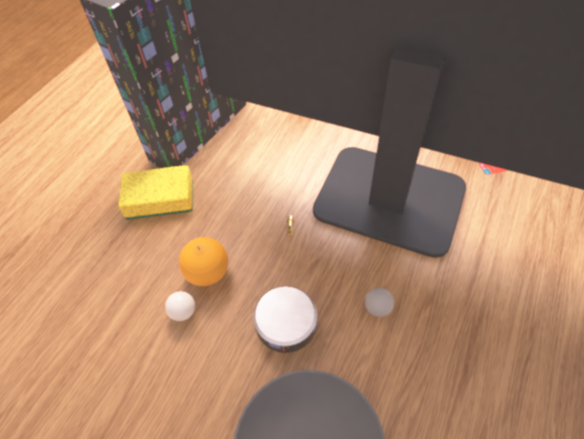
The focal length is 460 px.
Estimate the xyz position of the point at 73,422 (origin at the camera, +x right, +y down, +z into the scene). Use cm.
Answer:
(-27.1, 25.2, 57.2)

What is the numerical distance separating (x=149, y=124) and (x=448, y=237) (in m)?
0.490

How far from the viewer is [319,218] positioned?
72.7cm

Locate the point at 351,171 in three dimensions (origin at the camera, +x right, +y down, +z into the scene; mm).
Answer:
(101, -81, 778)

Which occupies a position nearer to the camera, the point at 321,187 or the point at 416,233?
the point at 416,233

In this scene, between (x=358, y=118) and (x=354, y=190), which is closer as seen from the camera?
(x=358, y=118)

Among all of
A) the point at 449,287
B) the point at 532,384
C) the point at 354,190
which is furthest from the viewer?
the point at 354,190

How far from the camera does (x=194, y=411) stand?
0.574 meters

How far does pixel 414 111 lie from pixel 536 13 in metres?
0.160

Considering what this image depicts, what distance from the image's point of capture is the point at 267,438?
546mm

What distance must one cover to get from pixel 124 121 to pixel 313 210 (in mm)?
427

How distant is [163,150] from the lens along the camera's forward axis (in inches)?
29.64

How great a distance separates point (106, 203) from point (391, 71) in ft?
1.679

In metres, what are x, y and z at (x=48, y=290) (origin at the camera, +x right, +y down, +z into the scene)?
(-0.361, 0.105, 0.681)

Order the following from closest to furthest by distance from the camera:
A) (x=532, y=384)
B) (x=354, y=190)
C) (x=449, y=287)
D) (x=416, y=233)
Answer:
(x=532, y=384), (x=449, y=287), (x=416, y=233), (x=354, y=190)

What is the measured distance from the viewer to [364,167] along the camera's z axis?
0.783 m

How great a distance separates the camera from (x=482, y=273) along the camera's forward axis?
66.8 cm

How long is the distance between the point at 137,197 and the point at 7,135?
1.180 ft

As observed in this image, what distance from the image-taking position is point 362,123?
645 millimetres

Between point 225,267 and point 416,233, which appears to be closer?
point 225,267

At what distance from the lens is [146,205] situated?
0.726 meters

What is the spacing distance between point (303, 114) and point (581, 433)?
0.536 meters

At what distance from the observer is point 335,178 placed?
2.530 feet
